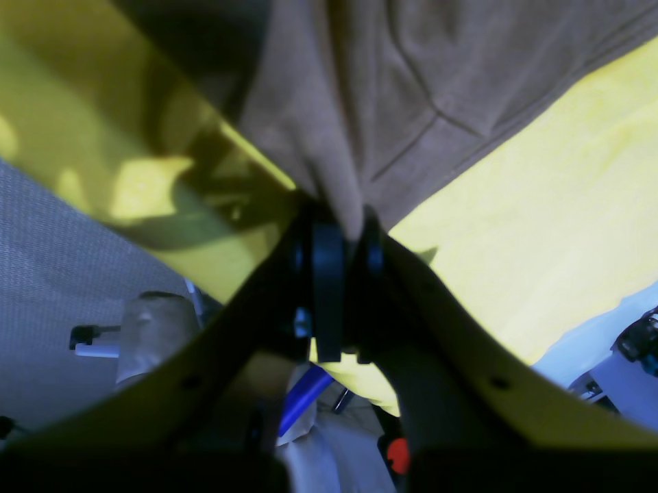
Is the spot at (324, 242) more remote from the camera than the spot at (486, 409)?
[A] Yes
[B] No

A

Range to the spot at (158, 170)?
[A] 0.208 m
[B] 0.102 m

B

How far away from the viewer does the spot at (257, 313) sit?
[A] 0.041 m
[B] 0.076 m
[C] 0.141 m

B

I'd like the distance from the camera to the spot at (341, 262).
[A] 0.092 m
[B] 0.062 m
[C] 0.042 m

A

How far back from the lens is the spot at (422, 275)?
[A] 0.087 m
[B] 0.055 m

A

